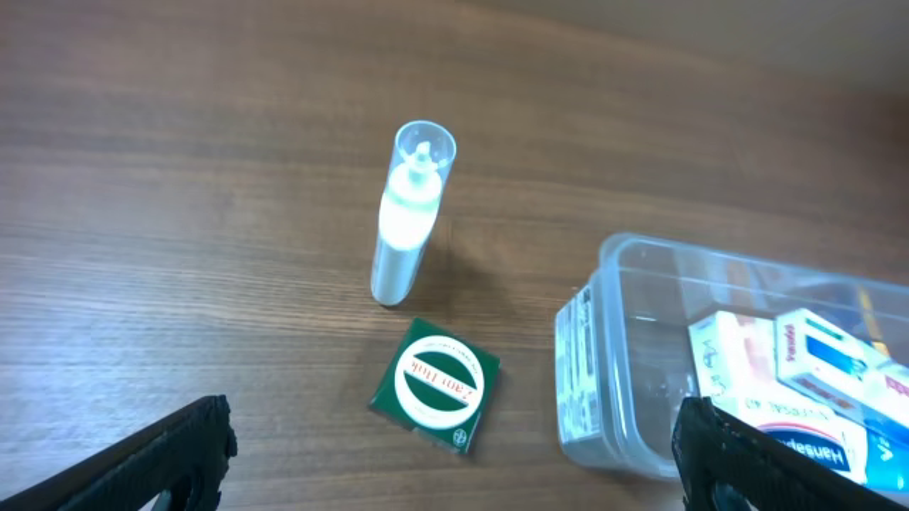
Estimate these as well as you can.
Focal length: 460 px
Does the green Zam-Buk box located at column 433, row 392 show up to the left of the hand in the frame? Reply YES or NO.

YES

To get to the spray bottle, must the container located at column 663, row 283 move right or left in the picture?

left

Hey, if I nudge the gripper 300 mm forward, are the fingertips going to end up short of the green Zam-Buk box located at column 433, row 392? Reply YES or NO.

NO

Down or up in the picture: which way must the spray bottle go to end up at the container located at column 663, row 283?

down

which way does the green Zam-Buk box located at column 433, row 392 move in the image to get to the container located at column 663, row 283, up or down?

up

